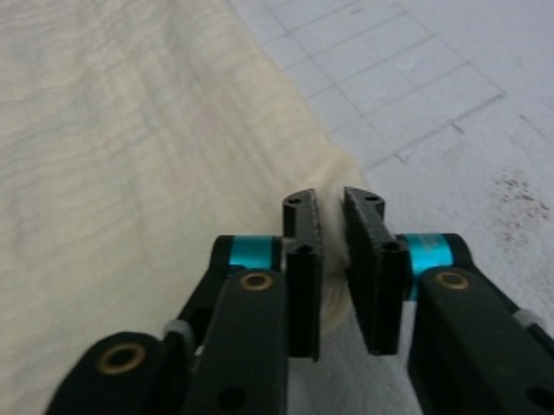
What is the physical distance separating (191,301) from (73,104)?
135 millimetres

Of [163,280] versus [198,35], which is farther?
[198,35]

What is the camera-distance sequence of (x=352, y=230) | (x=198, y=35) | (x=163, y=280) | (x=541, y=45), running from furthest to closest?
(x=198, y=35) > (x=541, y=45) > (x=163, y=280) > (x=352, y=230)

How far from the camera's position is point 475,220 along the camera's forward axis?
112mm

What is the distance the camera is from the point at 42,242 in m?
0.134

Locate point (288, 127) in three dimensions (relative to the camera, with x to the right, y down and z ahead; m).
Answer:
(0.004, -0.028, 0.131)

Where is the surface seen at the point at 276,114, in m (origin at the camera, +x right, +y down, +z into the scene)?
(0.000, -0.033, 0.136)

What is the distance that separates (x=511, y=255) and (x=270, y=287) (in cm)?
7.9

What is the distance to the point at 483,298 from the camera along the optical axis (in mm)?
61

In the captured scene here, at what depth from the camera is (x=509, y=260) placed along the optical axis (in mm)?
105

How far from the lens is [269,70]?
154 mm

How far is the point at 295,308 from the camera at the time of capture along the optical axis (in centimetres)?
7.4

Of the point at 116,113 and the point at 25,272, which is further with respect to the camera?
the point at 116,113

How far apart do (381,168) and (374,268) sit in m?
0.061

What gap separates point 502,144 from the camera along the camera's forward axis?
123mm

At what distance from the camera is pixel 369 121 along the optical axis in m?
0.136

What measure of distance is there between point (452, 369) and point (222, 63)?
14.4 centimetres

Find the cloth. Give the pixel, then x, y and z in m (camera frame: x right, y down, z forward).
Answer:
[113, 156], at (-0.063, -0.020, 0.148)
